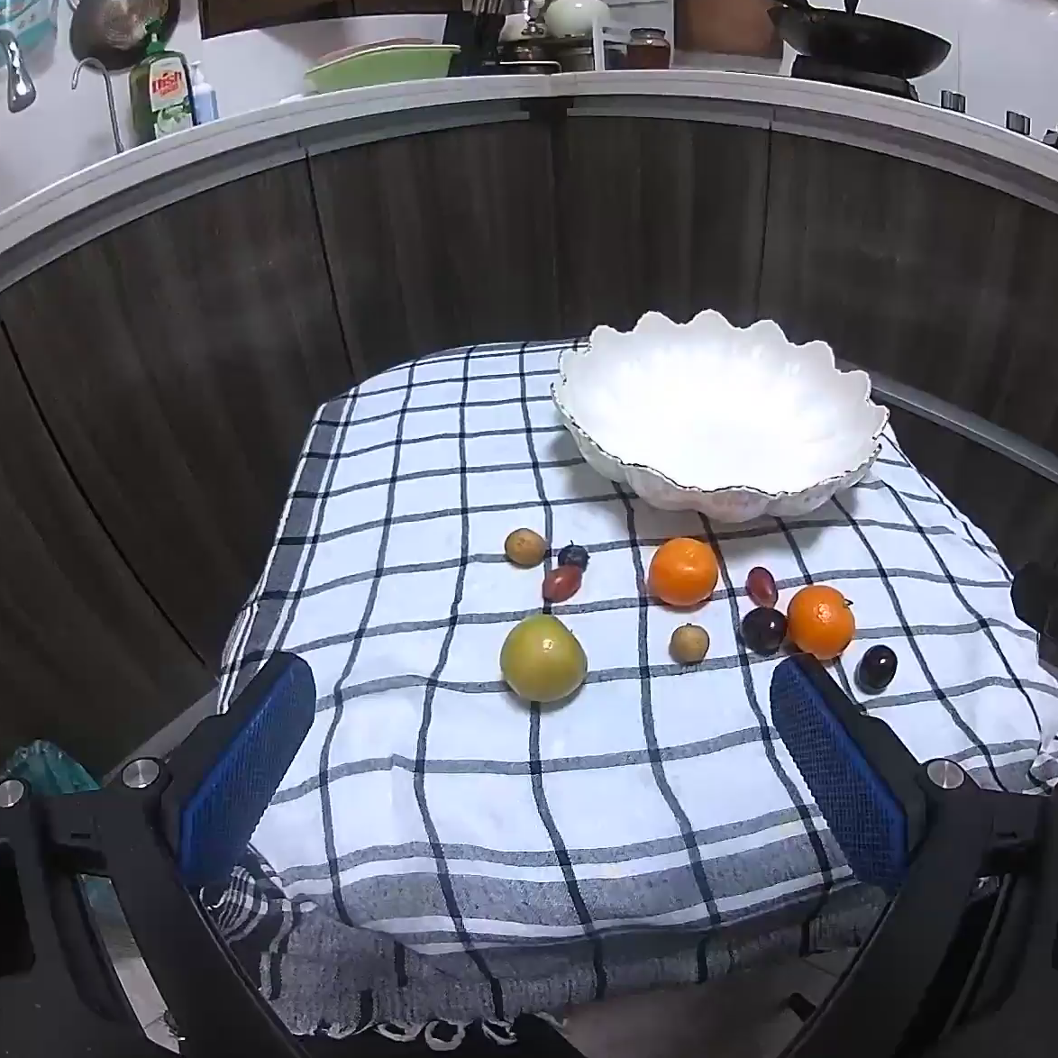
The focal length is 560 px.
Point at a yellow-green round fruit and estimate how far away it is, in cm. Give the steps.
Position in the image: (541, 661)
Opposite edges: (513, 690), (571, 632)
Size in pixels = √((571 - 513)² + (690 - 632)²) = 82 px
Real size ≈ 4.3 cm
Distance from the camera = focal length · real size / size in pixels = 560 · 4.3 / 82 = 29.4 cm
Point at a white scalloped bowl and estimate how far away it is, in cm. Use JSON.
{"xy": [711, 417], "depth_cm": 49.9}
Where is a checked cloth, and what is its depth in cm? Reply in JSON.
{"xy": [460, 852], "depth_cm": 22.7}
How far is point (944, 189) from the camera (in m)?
0.452
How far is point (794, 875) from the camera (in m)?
0.206
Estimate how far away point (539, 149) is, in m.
0.784
